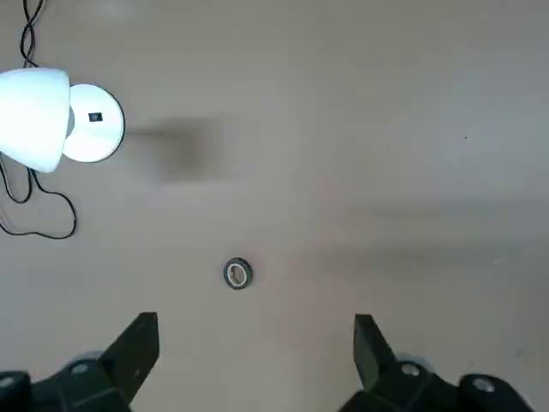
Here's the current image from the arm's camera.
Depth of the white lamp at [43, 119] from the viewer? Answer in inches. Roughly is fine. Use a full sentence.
The camera sees the white lamp at [43, 119] at a depth of 13 inches.
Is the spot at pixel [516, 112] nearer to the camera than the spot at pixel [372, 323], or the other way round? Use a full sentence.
Weighing the spot at pixel [372, 323] against the spot at pixel [516, 112] for camera distance, the nearer is the spot at pixel [372, 323].
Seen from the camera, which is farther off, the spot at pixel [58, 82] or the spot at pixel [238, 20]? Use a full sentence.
Of the spot at pixel [58, 82] and the spot at pixel [238, 20], the one sitting further away is the spot at pixel [238, 20].
